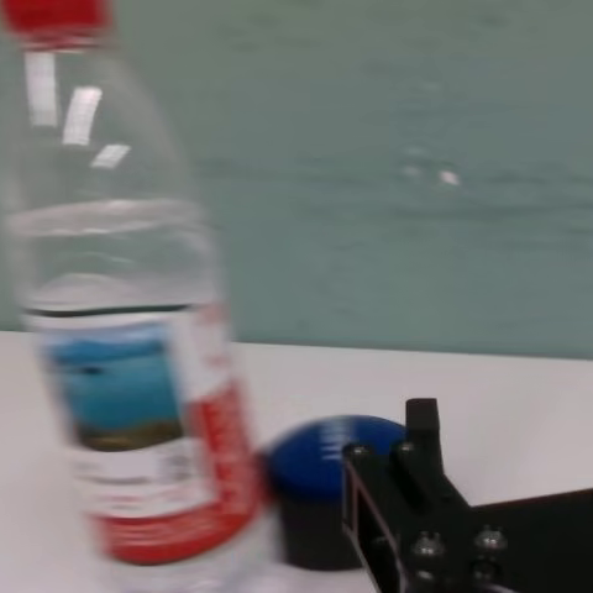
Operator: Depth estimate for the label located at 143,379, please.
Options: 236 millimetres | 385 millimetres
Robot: 236 millimetres
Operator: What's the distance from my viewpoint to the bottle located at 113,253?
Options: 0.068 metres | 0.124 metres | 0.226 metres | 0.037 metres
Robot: 0.226 metres
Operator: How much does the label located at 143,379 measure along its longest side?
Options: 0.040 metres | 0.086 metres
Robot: 0.086 metres
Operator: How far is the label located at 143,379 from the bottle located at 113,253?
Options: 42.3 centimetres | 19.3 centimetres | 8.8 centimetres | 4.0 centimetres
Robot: 4.0 centimetres
